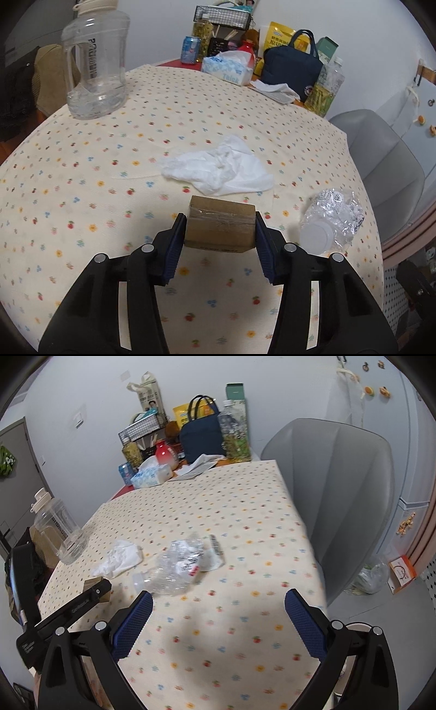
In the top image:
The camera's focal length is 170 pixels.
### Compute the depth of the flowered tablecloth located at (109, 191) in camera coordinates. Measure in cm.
14.2 cm

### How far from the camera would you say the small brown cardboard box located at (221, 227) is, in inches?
4.0 in

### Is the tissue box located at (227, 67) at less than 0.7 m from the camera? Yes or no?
yes

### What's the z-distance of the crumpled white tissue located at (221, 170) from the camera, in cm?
16.4 cm

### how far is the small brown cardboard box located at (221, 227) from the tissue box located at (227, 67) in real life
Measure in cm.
44.8 cm

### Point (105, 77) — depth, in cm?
19.0 cm

